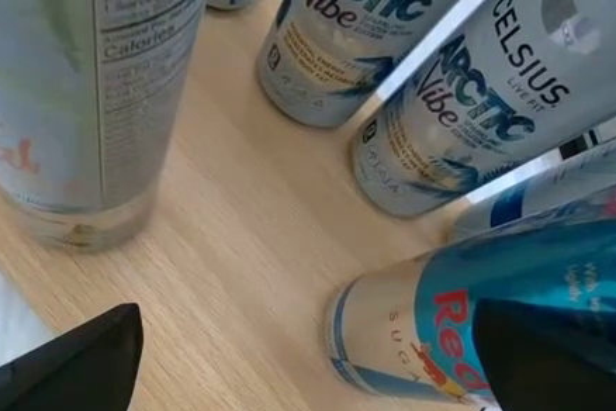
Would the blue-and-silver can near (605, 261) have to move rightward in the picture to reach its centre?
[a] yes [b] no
b
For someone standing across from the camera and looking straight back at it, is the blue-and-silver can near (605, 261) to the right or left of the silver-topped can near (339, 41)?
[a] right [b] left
b
